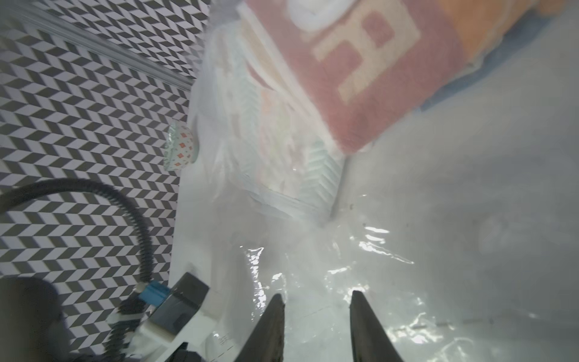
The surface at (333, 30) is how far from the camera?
Its depth is about 13.1 cm.
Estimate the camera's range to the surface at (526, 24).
About 10.3 cm from the camera.
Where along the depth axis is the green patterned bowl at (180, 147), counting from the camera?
Maybe 45.9 cm.
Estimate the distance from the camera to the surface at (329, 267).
About 16.6 cm from the camera.
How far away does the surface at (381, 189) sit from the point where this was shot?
Looks like 14.2 cm.
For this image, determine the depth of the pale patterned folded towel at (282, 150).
Roughly 19.4 cm from the viewpoint.
